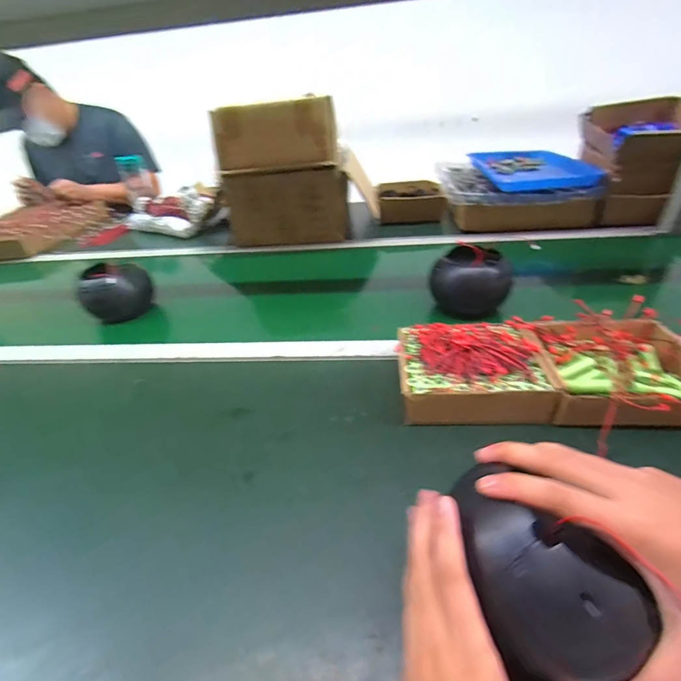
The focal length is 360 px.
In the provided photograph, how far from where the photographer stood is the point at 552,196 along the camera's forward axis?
92.4 centimetres

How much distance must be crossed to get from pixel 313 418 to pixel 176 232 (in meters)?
0.865

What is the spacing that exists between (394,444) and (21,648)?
0.363 meters

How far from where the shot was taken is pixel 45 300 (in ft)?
4.009

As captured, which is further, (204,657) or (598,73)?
(598,73)

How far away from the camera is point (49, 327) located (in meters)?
1.250

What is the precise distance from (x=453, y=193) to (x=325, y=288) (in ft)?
1.317

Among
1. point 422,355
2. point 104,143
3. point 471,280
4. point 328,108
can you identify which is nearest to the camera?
point 422,355

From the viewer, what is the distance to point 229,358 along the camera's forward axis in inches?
22.10

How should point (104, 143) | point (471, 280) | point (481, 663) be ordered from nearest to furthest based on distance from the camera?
point (481, 663) < point (471, 280) < point (104, 143)

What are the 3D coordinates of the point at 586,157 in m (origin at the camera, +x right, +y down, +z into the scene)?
(0.637, -0.472, 0.938)

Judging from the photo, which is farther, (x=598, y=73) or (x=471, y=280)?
(x=598, y=73)

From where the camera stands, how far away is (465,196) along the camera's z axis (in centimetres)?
92.4

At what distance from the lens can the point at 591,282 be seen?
2.942 ft

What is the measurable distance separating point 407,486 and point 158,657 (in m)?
0.256

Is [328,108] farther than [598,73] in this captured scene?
No

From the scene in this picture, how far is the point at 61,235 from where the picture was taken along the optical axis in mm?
1120

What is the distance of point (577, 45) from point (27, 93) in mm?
1805

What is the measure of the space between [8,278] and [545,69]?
6.342 feet

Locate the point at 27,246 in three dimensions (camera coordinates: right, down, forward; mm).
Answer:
(-901, -270, 1043)

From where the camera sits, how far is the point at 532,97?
1.376m

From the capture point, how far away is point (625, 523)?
198 mm

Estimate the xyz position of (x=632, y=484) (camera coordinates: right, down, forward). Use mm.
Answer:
(177, 87, 219)
